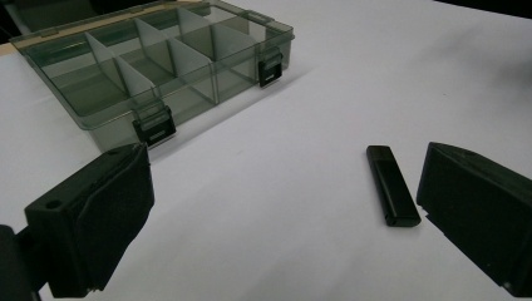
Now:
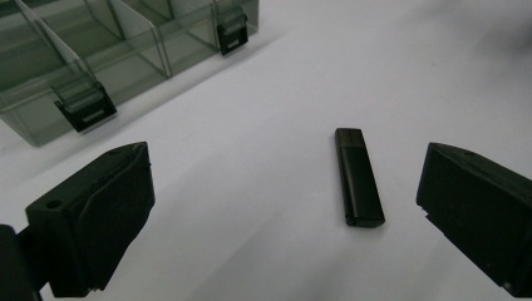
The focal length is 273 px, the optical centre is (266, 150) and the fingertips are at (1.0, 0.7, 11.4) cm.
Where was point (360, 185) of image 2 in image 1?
[394, 191]
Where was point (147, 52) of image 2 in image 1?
[200, 84]
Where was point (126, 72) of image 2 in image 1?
[181, 100]
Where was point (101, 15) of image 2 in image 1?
[156, 55]
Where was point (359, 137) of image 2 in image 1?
[388, 152]
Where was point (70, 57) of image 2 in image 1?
[147, 85]
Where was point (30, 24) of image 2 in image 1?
[98, 62]
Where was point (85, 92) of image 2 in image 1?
[157, 113]
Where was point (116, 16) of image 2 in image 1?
[172, 55]
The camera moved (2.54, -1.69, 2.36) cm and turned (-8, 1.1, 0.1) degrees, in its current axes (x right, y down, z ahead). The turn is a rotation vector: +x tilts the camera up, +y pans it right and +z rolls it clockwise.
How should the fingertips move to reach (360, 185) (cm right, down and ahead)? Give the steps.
Same point in image 1: (394, 191)
Lens distortion: small
With the camera's turn undone = (394, 191) rotated by (8, -1.1, -0.1) degrees = (386, 152)
Shift in y = 152 - 185 = -33 px
Pixels from centre = 152 - 150 = 2 px
Depth = (focal length * move down - pixels from centre * move ahead) / shift = (273 * (-1.69) - 2 * 2.36) / (-33) = (-461.37 - 4.72) / (-33) = -466.09 / (-33) = 14.1 cm
Right of the camera = (x - centre x) * depth / focal length = (360 - 266) * 14.1 / 273 = 4.9 cm
Down from the camera = (y - centre y) * depth / focal length = (185 - 150) * 14.1 / 273 = 1.8 cm
From the fingertips = (right, down, depth) - fingertips = (4.9, 1.8, 14.1) - (1.0, 0.7, 11.4) = (3.9, 1.1, 2.7) cm
Between the fingers? no
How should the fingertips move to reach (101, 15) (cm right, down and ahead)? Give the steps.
Same point in image 1: (156, 55)
Lens distortion: small
With the camera's turn undone = (156, 55) rotated by (8, -1.1, -0.1) degrees = (143, 9)
Shift in x = 143 - 101 = 42 px
Pixels from centre = 143 - 266 = -123 px
Depth = (focal length * move right - pixels from centre * move ahead) / shift = (273 * 2.54 - (-123) * 2.36) / 42 = (693.42 - (-290.28)) / 42 = 983.7 / 42 = 23.4 cm
Right of the camera ≈ -14.3 cm
Down from the camera ≈ -11.7 cm
From the fingertips = (right, down, depth) - fingertips = (-14.3, -11.7, 23.4) - (1.0, 0.7, 11.4) = (-15.3, -12.4, 12.0) cm
Between the fingers? no
